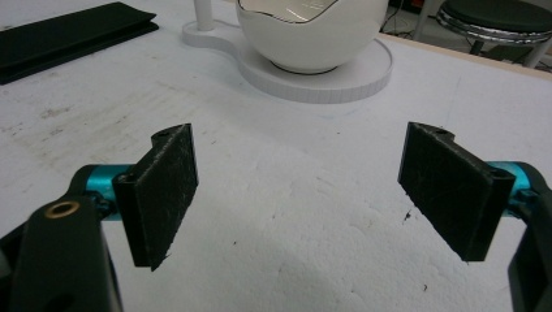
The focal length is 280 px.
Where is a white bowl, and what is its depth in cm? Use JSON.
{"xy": [309, 34], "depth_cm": 21.7}
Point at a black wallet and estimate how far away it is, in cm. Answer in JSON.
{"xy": [44, 43], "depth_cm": 30.8}
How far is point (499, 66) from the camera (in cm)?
32.3
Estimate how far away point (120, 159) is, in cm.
20.2
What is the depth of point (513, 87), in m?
0.285
